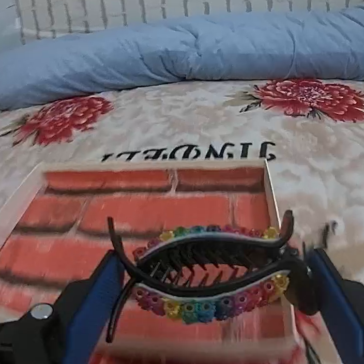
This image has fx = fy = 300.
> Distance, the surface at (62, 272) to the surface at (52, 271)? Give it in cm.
1.4 cm.
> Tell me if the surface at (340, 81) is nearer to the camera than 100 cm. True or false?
True.
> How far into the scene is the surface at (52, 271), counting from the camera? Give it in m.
0.287 m.
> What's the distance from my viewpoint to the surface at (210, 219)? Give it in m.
0.328 m.
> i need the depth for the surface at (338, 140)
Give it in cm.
41.3 cm.
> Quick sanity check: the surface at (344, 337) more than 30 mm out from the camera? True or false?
True.
